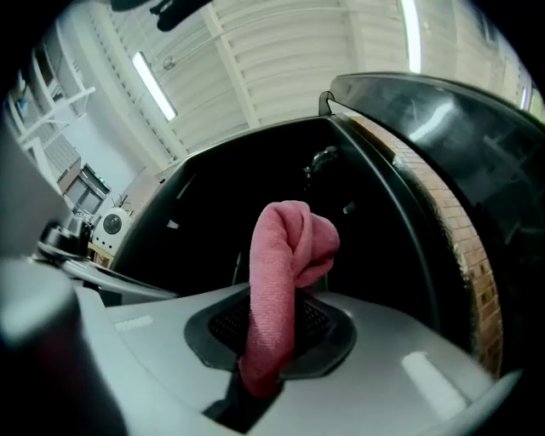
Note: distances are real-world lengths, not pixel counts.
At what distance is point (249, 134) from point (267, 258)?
0.23 m

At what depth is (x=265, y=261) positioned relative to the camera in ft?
0.27

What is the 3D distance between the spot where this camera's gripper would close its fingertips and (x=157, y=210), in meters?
0.23

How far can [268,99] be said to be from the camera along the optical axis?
4.535ft

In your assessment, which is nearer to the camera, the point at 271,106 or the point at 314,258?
the point at 314,258

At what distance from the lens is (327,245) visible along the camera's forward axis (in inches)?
4.10

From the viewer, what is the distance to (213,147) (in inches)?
9.41

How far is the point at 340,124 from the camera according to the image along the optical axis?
14.3cm

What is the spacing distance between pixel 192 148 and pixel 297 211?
113.94 inches

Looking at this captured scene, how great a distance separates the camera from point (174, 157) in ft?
7.12

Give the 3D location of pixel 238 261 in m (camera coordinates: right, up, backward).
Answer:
(-0.116, -0.140, -0.412)

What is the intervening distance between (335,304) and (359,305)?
1.3cm

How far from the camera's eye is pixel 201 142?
1991 mm

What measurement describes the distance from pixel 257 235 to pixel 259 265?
0.073 feet

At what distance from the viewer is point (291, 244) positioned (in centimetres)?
9.5

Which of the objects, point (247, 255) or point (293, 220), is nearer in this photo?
point (293, 220)

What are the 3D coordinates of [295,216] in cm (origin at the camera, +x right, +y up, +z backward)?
(1.8, 0.2, -10.0)

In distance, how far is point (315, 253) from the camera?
0.10 meters

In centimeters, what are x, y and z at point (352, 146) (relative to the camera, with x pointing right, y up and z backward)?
(8.2, 7.5, -11.1)

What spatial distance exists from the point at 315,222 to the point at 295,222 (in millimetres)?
20

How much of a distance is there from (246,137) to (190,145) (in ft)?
8.87

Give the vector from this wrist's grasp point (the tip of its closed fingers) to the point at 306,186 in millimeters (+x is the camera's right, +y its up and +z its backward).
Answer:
(63, 107, -103)

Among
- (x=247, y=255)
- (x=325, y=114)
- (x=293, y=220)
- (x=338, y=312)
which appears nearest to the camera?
(x=338, y=312)

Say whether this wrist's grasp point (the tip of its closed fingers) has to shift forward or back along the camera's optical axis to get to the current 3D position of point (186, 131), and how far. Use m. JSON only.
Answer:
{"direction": "forward", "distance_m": 1.695}

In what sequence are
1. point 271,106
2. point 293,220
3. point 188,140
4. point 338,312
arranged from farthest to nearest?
point 188,140, point 271,106, point 293,220, point 338,312

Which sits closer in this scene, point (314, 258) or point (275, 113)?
point (314, 258)

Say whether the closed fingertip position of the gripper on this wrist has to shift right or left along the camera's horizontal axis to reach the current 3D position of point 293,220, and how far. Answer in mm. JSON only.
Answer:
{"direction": "right", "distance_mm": 22}
